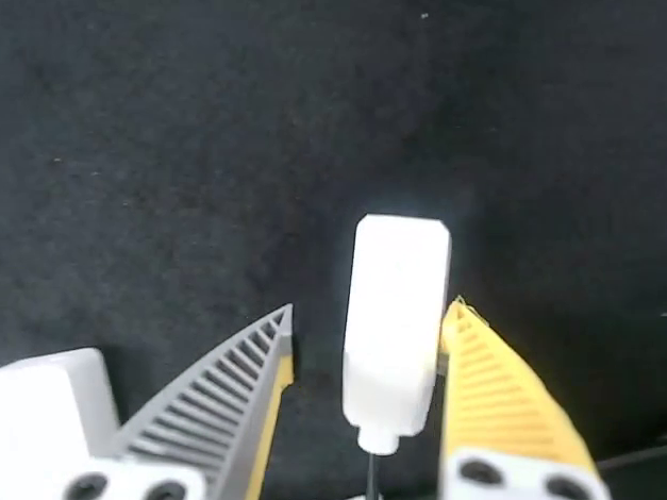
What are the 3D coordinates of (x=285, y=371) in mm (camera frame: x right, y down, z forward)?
(-11, 29, 114)

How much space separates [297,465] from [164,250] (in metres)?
0.08

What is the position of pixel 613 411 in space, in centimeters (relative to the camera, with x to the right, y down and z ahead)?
(7.9, 4.6, 14.0)

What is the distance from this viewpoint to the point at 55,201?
0.509ft

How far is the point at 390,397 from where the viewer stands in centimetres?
11.3

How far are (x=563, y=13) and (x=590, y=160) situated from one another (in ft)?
0.14

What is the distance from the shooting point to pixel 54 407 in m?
0.13

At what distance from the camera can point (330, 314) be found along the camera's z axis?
147 mm

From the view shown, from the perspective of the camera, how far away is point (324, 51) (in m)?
0.15

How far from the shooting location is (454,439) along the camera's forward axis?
8.7 cm

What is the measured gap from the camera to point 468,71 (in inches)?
5.68

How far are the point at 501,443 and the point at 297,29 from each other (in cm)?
12.6

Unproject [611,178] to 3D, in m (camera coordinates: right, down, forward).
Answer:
(0.079, -0.021, 0.141)

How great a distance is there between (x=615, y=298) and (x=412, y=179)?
0.07 metres

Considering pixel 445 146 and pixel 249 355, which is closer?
pixel 249 355

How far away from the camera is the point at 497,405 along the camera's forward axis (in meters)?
0.09

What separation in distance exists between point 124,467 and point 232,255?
0.08 m

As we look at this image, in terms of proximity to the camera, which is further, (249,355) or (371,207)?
(371,207)

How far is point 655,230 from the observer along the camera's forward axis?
140 millimetres

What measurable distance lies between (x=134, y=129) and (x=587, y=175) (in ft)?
0.45
